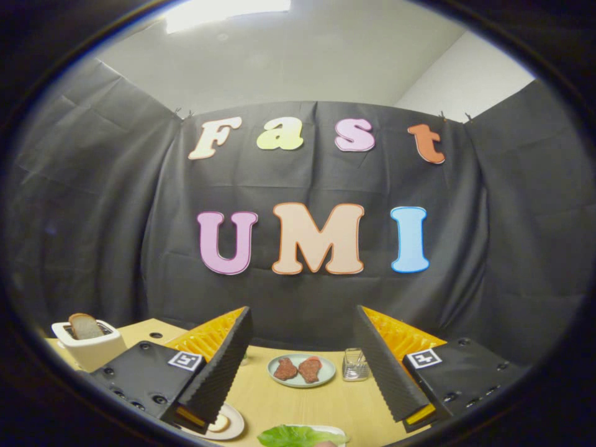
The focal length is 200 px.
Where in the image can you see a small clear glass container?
[355, 365]

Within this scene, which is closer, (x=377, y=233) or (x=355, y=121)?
(x=377, y=233)

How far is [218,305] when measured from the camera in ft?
2.492

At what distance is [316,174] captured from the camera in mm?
787

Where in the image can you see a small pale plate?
(233,428)

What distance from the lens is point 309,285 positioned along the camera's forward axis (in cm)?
71.7

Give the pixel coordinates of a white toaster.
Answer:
(90, 347)

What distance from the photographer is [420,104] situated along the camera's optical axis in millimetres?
1127

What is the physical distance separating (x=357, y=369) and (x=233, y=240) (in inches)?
27.36

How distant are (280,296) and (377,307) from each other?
37.2 centimetres

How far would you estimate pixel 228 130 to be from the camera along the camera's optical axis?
90.8 centimetres

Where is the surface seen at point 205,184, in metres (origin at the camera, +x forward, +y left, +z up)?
(0.863, 0.428, 0.209)

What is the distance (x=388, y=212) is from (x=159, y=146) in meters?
1.291

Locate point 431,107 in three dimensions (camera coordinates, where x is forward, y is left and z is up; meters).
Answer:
(0.989, -0.942, 0.981)

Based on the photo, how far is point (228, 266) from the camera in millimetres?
778

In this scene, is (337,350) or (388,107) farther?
(388,107)

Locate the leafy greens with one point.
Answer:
[290, 436]

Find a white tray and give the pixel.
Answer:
(334, 430)

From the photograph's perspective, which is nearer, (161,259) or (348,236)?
(348,236)

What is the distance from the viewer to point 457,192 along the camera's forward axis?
2.231ft

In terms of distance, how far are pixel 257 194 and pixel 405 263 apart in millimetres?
652

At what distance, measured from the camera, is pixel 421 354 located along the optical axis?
2.23 inches

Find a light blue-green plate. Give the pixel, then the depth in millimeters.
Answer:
(328, 372), 441 millimeters
